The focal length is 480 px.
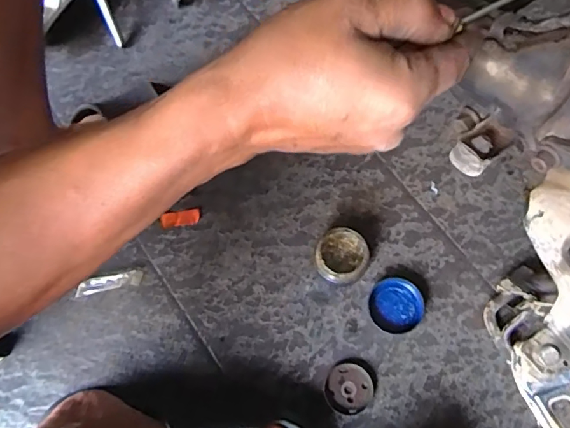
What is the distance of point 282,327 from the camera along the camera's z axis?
53.1 centimetres

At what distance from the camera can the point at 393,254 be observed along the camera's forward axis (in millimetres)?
551

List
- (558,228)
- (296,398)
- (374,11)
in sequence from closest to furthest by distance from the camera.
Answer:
(374,11), (558,228), (296,398)

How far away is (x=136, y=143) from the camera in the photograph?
0.227m

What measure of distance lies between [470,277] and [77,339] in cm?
44.6

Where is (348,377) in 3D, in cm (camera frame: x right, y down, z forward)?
(6.8, 17.5, 51.0)

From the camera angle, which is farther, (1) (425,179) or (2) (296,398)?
(1) (425,179)

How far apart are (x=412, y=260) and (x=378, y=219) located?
62 millimetres

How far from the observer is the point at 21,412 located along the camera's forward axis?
0.512 meters

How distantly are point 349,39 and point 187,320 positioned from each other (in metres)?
0.406

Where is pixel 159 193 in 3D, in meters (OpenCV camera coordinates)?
(-0.062, -0.010, 0.240)

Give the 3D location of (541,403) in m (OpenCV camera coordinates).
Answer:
(0.152, 0.112, 0.278)

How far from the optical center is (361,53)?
21.1 centimetres

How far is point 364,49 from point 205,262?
39.1 cm

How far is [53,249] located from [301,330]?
34.1 cm

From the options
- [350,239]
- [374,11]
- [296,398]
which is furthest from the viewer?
[350,239]

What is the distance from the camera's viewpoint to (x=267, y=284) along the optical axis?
545 mm

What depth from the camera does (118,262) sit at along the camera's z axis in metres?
0.557

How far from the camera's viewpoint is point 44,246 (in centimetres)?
23.2

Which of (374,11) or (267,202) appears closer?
(374,11)

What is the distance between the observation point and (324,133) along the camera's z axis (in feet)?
0.764

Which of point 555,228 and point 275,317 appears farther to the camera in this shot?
point 275,317

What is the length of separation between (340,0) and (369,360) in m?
0.402
